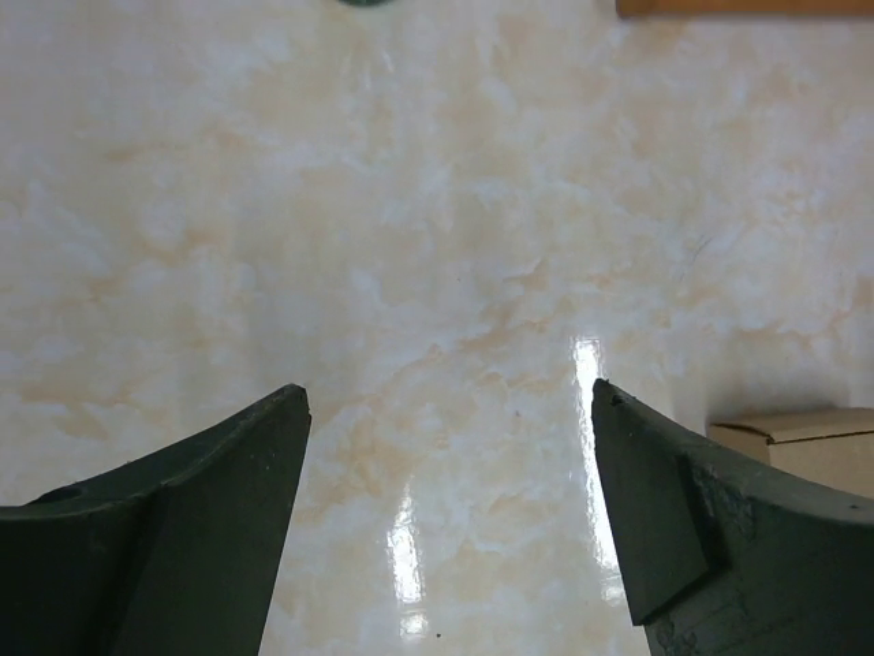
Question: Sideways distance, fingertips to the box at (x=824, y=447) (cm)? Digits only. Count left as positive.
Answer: -19.1

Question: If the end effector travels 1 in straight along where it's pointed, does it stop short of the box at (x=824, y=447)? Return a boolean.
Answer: true

